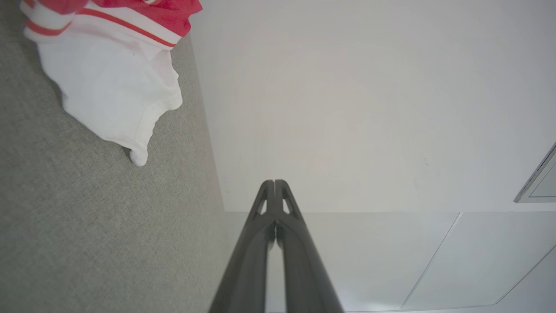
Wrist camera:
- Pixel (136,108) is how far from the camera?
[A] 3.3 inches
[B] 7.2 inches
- B
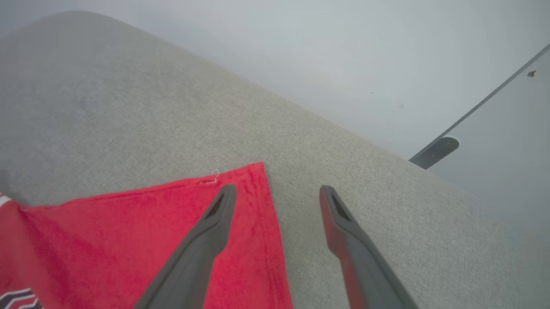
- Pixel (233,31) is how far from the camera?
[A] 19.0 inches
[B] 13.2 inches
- A
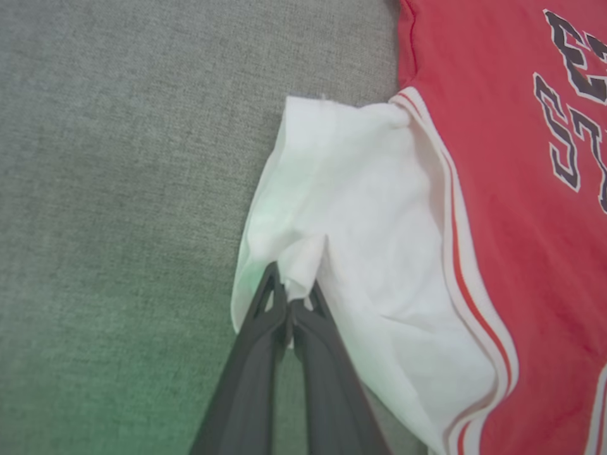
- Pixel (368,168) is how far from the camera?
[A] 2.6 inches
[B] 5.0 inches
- B
